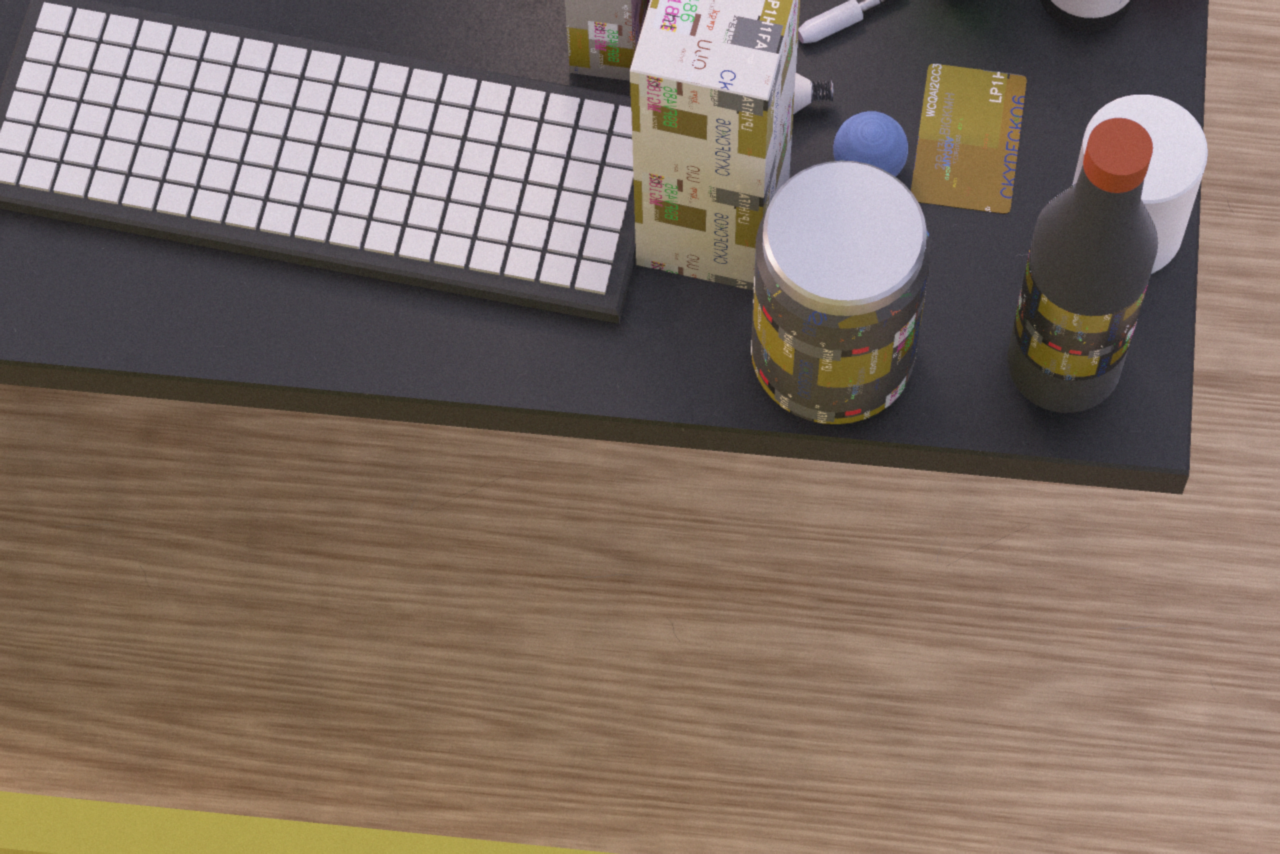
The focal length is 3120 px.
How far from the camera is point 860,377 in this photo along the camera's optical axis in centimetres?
156.8

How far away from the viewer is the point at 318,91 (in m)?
1.689

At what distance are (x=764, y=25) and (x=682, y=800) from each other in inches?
35.88

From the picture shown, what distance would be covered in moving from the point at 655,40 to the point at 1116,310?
260 mm

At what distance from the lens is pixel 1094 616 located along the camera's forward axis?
232.3cm

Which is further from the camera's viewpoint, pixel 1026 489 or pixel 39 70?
pixel 1026 489

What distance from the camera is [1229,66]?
2511mm

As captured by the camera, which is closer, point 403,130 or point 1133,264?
point 1133,264

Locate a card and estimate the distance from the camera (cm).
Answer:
(968, 138), 169.0 cm

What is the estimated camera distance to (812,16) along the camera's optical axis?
172.3cm

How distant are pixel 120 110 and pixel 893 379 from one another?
44.6cm

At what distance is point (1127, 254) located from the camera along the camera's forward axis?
1.483 meters

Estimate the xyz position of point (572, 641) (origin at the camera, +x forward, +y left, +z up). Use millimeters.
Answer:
(2321, 50, -159)

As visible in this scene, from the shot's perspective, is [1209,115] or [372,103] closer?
[372,103]

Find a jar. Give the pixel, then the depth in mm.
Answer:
(839, 291), 1499 mm

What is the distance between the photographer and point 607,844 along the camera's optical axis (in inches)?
88.87

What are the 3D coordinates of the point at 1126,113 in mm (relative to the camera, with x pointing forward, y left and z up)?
(1597, -249, 160)

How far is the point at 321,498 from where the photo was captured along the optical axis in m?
2.370

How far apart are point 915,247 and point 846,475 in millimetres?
873
